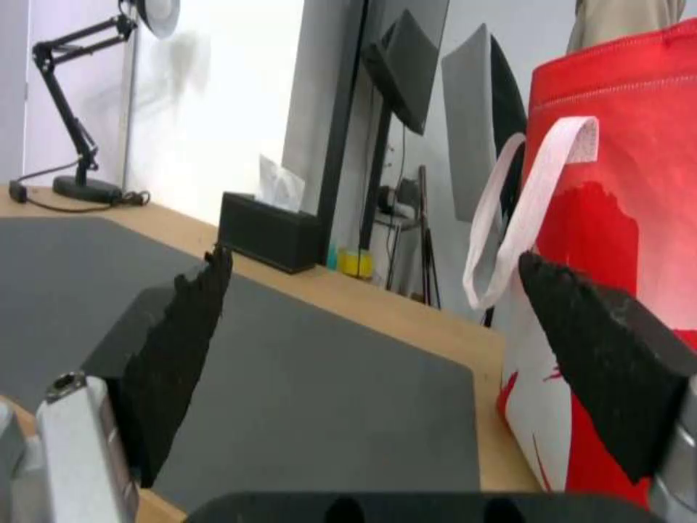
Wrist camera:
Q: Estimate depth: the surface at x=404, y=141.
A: Roughly 115.6 inches.
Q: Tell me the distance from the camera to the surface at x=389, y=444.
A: That's 13.8 inches.
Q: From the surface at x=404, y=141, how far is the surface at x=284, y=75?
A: I get 85.2 inches.
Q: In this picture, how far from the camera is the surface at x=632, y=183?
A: I'd say 8.2 inches.
